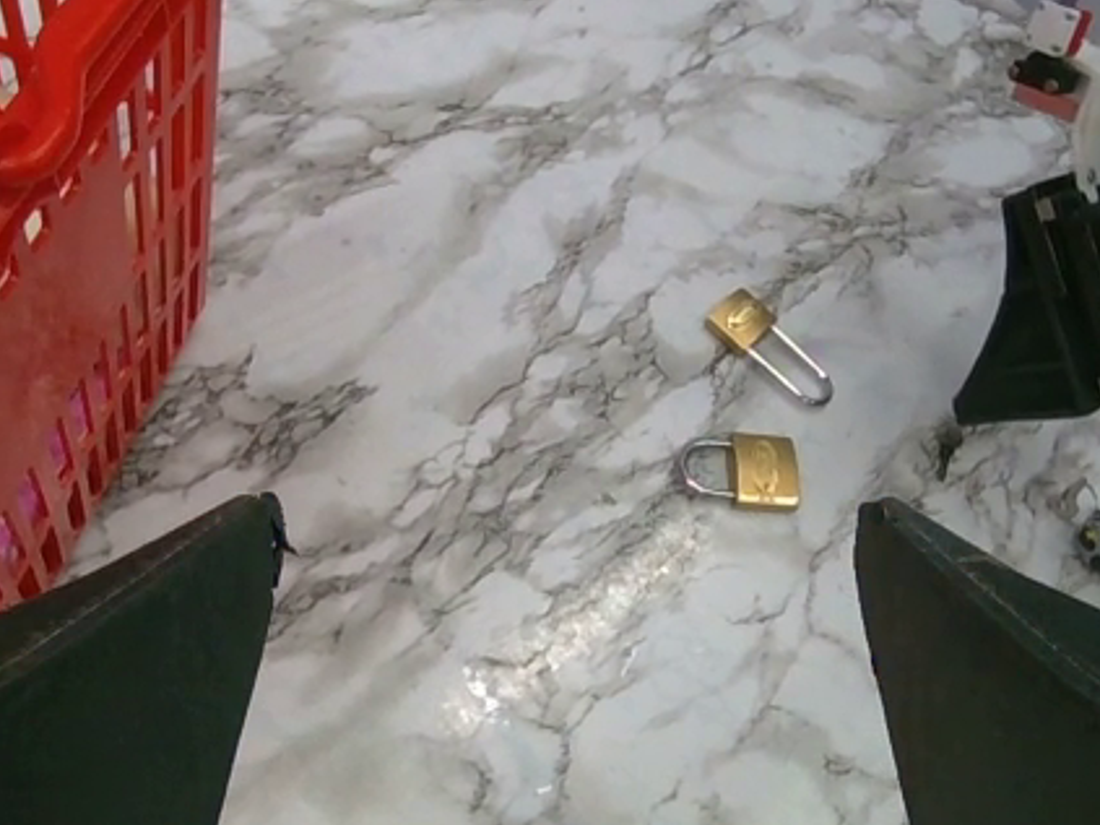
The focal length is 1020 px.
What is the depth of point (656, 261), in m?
0.538
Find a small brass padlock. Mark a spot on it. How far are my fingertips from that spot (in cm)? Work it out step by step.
Where the fingertips would meet: at (564, 526), depth: about 14.9 cm
Small brass padlock: at (765, 482), depth: about 47.6 cm
Ahead = object depth - fingertip depth = 47.6 - 14.9 = 32.7 cm
Right of the fingertips: about 8.0 cm
Down from the fingertips: about 2.1 cm
Total distance = sqrt(ahead^2 + right^2 + down^2) = sqrt(32.7^2 + 8.0^2 + 2.1^2) = 33.7 cm
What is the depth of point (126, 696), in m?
0.103
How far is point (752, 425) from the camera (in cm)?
50.3
